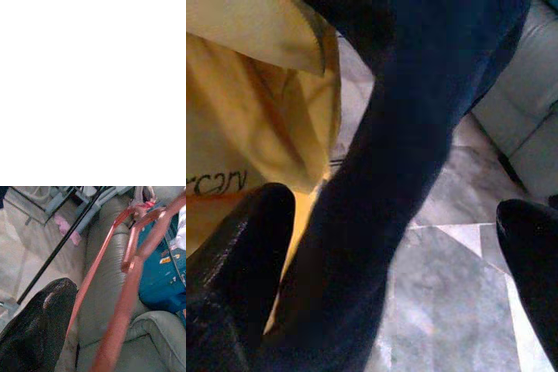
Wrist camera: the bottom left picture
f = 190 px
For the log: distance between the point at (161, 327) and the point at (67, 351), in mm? 532 millimeters
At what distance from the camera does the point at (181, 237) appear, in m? 0.575 meters
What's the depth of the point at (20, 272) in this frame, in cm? 100.7 centimeters
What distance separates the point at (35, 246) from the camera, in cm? 118.1 centimeters
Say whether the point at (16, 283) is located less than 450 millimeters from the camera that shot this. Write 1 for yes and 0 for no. 0
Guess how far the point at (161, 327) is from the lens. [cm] 58.1 centimeters
